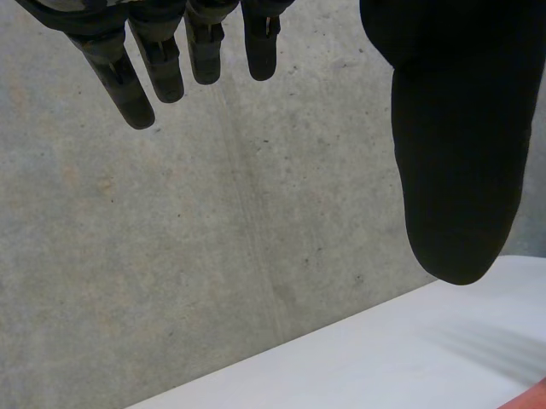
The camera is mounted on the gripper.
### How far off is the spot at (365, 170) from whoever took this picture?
78.9 cm.

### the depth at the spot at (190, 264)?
65.8 cm.

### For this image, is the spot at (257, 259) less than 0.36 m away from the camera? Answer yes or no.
No.

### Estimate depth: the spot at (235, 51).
70.3 cm.

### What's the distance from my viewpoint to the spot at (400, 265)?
80.8 cm.

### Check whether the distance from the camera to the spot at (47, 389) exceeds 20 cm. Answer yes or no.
Yes.

